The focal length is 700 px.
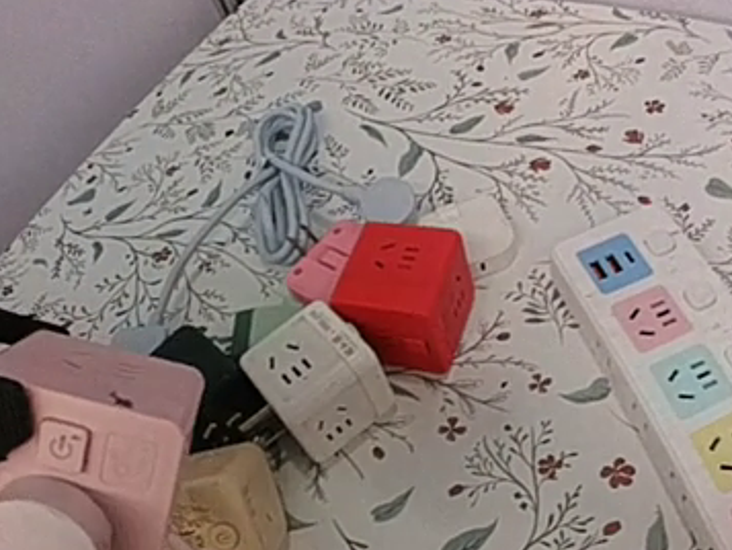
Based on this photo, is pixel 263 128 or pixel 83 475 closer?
pixel 83 475

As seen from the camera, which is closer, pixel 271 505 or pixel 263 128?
pixel 271 505

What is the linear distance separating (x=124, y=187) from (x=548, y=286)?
15.43 inches

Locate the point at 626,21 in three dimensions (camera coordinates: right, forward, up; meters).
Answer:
(0.235, 0.572, 0.227)

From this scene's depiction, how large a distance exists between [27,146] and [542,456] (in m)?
0.585

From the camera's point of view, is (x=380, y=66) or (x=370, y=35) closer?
(x=380, y=66)

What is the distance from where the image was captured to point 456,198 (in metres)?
0.483

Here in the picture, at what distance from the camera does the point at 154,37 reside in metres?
0.766

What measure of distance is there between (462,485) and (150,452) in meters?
0.225

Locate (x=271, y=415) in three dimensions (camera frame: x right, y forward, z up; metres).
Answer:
(-0.050, 0.367, -0.075)

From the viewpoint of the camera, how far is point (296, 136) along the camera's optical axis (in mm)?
535

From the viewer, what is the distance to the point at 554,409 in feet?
1.185

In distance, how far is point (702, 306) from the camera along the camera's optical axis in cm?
34.1

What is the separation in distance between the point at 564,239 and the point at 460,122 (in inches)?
5.88

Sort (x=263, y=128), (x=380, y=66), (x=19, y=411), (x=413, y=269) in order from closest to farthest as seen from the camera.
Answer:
(x=19, y=411), (x=413, y=269), (x=263, y=128), (x=380, y=66)

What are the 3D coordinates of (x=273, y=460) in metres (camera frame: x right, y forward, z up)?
(-0.052, 0.385, -0.105)

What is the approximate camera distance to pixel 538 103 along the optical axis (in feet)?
1.728

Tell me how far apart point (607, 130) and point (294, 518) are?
34.6cm

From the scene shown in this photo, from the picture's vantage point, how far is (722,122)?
465 millimetres

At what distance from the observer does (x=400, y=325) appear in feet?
1.199

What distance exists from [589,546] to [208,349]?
0.227 m

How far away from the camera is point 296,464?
1.250 ft

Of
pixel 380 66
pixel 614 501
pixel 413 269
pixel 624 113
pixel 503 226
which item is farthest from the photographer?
pixel 380 66
